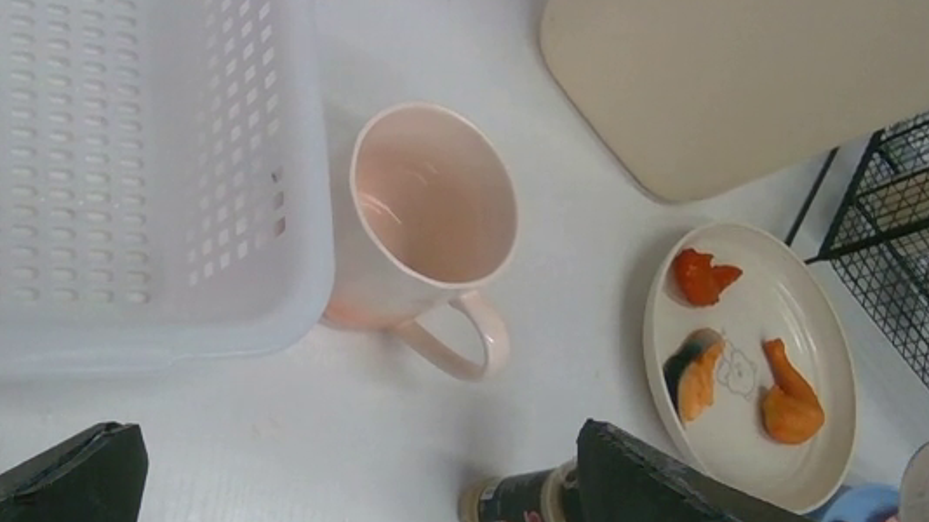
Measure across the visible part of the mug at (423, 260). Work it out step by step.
Actual size ≈ 11.6 cm
Edge pixels: (415, 349), (437, 106)
Size in pixels = sqrt((437 - 415)^2 + (349 - 106)^2) = 244 px
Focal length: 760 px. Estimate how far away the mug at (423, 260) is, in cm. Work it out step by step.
Distance from the camera = focal length * actual size / size in pixels = 760 * 11.6 / 244 = 36.1 cm
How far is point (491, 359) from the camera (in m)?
0.336
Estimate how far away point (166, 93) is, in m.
0.363
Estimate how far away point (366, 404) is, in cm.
38.6
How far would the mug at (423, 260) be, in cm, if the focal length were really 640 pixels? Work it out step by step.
Distance from the camera = focal length * actual size / size in pixels = 640 * 11.6 / 244 = 30.4 cm
